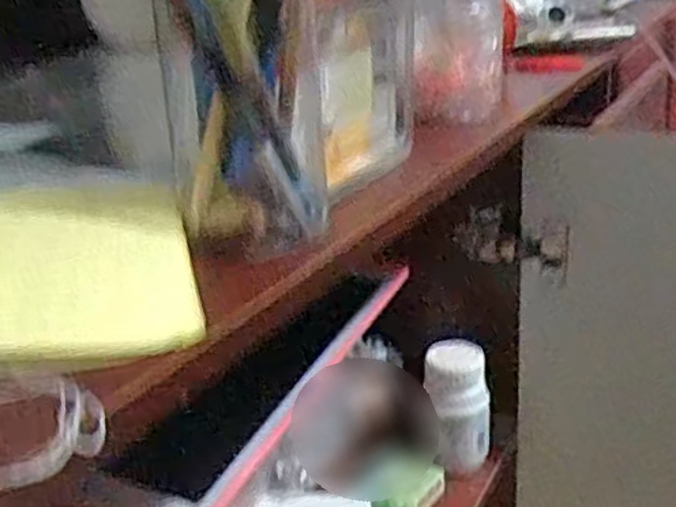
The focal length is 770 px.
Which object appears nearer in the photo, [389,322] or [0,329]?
[0,329]

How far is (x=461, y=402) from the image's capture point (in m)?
0.648

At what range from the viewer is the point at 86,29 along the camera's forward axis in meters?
0.429

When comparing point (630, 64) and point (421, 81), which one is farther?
point (630, 64)

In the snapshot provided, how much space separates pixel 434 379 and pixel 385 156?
0.244 m

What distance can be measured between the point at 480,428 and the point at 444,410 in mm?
38

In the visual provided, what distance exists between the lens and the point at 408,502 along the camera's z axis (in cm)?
61.3

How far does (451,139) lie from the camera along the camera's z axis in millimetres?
583

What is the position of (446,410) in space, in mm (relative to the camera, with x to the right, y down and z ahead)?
(91, 131, 646)

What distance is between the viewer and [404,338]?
71.5 centimetres

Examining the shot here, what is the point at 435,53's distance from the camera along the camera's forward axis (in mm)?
561

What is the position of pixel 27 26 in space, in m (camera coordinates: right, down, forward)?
(-0.171, -0.125, 0.427)

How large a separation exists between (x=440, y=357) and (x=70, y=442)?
482 mm

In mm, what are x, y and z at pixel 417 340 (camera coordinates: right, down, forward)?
(74, 80, 716)

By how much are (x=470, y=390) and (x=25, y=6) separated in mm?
438

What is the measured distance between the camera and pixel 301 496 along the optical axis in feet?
1.828

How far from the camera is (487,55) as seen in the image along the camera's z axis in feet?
1.864

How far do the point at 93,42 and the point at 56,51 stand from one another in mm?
24

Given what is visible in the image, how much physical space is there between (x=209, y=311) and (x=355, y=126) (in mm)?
173

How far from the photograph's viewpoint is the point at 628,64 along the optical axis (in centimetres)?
92.0

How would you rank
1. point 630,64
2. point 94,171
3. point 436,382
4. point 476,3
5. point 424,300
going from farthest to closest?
point 630,64
point 424,300
point 436,382
point 476,3
point 94,171

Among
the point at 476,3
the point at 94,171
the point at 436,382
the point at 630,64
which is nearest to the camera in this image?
the point at 94,171

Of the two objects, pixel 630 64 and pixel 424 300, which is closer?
pixel 424 300
